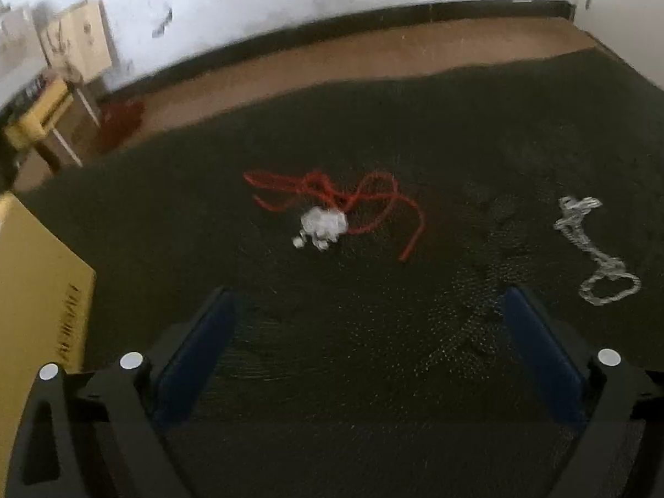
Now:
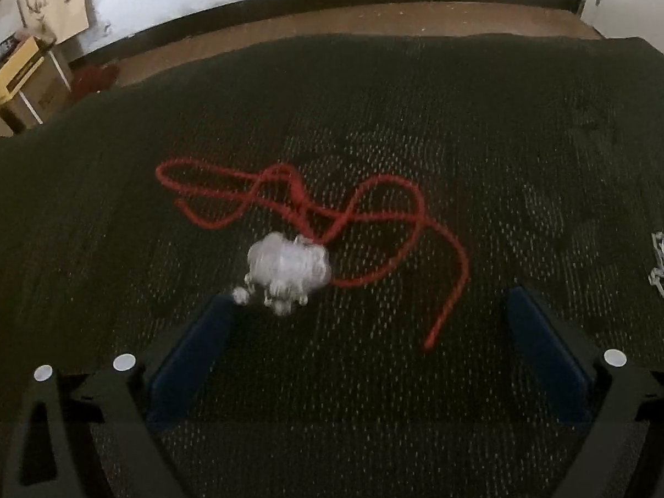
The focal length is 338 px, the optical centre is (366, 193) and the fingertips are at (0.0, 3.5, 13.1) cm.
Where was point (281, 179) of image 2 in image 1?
[317, 179]
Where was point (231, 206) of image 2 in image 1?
[287, 195]
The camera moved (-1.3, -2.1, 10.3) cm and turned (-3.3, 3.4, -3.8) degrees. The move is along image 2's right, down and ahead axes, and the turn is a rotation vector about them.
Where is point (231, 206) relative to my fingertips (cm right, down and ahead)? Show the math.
In image 1: (287, 195)
Lens distortion: too large to triangulate
Depth by eye ≈ 14.0 cm
Right of the camera ≈ -5.9 cm
Down from the camera ≈ 0.6 cm
From the fingertips = (right, down, depth) − fingertips = (-5.9, 0.6, 14.0) − (0.0, 3.5, 13.1) = (-5.9, -2.9, 0.9) cm
Would the fingertips close on that exact spot? no
